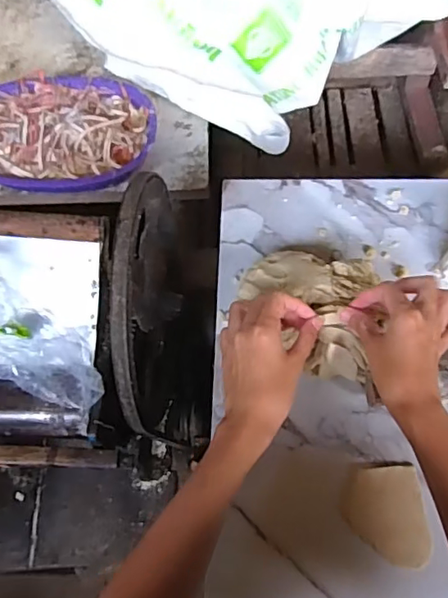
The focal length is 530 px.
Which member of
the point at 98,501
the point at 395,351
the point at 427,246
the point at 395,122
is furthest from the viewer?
the point at 395,122

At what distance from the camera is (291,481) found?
471 millimetres

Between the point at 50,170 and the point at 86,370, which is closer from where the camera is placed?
the point at 86,370

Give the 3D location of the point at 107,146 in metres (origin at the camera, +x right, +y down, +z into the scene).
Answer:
(-0.170, -0.223, 0.854)

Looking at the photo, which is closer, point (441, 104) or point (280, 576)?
point (280, 576)

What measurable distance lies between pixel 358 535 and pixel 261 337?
0.646 ft

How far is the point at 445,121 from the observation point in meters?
1.20

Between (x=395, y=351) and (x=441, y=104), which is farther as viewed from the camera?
(x=441, y=104)

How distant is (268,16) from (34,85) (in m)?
0.40

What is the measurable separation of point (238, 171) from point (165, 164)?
239 millimetres

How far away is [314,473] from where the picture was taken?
18.56 inches

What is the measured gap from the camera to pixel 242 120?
0.91 metres

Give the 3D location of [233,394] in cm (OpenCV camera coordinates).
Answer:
(0.9, 8.0, 43.1)

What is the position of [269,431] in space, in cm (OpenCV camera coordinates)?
(3.7, 10.4, 40.4)

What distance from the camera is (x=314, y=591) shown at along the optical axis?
42.1cm

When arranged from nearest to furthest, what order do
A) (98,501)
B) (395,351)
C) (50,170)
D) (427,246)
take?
(395,351) → (427,246) → (98,501) → (50,170)

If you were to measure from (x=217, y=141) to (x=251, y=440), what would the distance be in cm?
81.8

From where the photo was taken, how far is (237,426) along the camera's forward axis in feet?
1.35

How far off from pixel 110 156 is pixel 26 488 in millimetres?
496

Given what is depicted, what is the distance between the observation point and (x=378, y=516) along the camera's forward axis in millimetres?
442

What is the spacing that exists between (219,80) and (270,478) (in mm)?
676

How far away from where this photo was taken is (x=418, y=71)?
1.09m

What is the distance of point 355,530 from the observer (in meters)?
0.44
